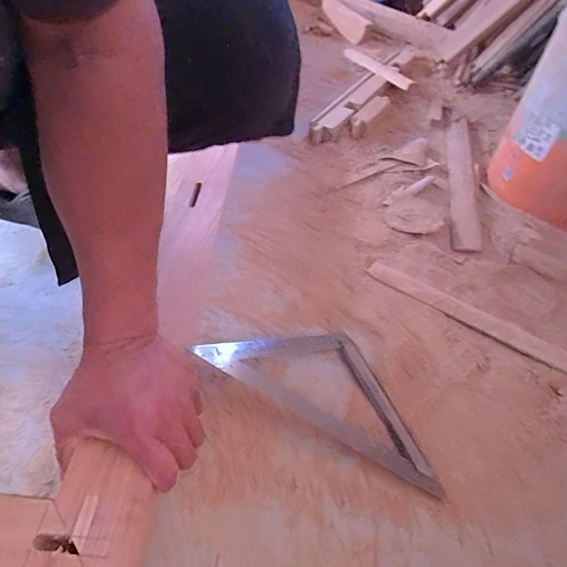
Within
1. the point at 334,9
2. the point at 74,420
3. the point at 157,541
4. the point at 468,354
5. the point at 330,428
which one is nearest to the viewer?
the point at 74,420

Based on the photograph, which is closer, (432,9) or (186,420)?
(186,420)

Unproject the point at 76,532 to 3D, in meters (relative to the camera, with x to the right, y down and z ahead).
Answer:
(-0.153, 0.183, 0.304)

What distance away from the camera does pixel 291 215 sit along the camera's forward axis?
705 mm

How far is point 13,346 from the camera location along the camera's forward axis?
1.621 ft

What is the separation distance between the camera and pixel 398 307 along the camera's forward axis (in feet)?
1.902

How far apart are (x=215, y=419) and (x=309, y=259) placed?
11.27 inches

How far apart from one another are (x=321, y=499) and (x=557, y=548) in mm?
229

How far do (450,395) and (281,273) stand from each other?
0.903ft

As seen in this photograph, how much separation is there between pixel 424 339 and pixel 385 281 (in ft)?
0.358

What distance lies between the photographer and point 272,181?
77.2 centimetres

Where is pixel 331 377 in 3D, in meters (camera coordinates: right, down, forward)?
(0.059, 0.113, 0.498)

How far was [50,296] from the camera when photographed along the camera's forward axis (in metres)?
0.544

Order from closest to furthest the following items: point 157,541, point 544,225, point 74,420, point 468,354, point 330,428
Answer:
point 74,420 → point 157,541 → point 330,428 → point 468,354 → point 544,225

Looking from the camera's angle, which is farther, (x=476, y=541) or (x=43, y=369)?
(x=43, y=369)

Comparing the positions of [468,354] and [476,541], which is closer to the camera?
[476,541]

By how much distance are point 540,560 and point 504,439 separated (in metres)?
0.114

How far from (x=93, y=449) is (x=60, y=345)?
0.204 meters

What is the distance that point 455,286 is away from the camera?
2.032 feet

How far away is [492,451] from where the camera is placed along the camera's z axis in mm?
451

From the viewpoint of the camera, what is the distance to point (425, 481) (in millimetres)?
421

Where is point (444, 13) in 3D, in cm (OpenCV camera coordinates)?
(63.5, -106.3, 162.4)

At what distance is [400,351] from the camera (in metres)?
0.525
